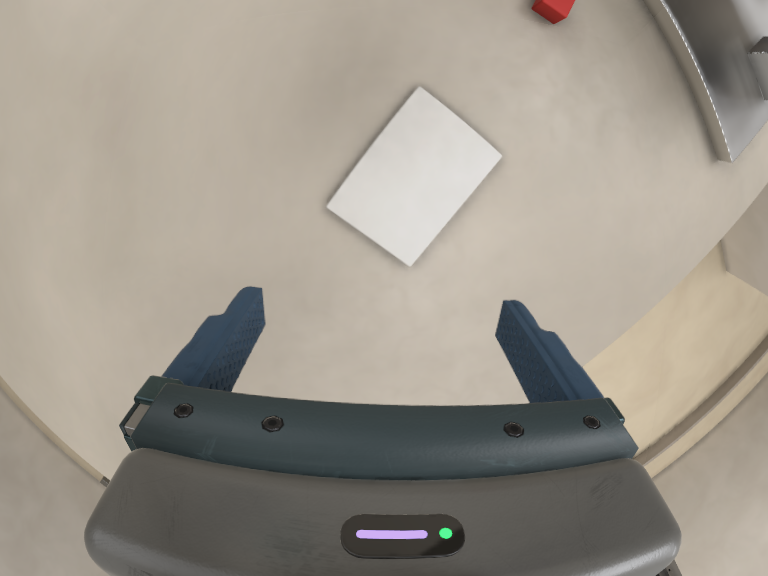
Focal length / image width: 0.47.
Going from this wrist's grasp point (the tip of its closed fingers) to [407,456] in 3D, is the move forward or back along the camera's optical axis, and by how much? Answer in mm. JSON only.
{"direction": "back", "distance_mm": 101}

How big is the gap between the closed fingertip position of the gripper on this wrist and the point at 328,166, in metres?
0.199

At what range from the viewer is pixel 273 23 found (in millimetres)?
253

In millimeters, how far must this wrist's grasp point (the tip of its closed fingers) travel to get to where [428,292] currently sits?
208

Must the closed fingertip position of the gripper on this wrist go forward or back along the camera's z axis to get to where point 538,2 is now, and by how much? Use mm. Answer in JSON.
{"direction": "forward", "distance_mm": 66}

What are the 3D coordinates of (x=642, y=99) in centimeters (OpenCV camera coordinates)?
(27.9, -20.3, 27.8)

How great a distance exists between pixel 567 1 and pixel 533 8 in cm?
3.5

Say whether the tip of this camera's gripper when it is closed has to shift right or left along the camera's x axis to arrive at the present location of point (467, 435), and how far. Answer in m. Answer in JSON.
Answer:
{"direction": "right", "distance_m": 0.018}

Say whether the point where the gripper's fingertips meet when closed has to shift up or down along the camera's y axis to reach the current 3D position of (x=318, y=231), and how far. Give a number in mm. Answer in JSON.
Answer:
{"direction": "up", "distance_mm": 66}

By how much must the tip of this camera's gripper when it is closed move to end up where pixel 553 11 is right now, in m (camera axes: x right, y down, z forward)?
(0.153, -0.260, 0.065)

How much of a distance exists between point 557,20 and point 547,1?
2.5 centimetres

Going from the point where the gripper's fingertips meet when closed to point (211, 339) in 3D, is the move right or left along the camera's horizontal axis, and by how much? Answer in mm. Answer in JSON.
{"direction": "left", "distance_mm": 59}

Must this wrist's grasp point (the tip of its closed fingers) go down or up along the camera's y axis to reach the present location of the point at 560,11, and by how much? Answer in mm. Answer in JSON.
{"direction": "up", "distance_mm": 258}

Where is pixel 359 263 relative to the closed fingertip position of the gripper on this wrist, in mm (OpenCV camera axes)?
(-24, -36, 188)

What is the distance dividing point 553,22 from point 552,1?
29mm

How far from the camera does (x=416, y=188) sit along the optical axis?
314 millimetres

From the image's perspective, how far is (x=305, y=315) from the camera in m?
0.374

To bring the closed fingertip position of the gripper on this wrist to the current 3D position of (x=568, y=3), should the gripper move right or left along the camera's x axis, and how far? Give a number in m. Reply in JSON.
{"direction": "right", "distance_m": 0.167}

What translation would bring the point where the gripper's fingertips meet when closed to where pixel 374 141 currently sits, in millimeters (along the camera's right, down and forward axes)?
(-8, -140, 134)

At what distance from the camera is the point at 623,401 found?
4.952 ft
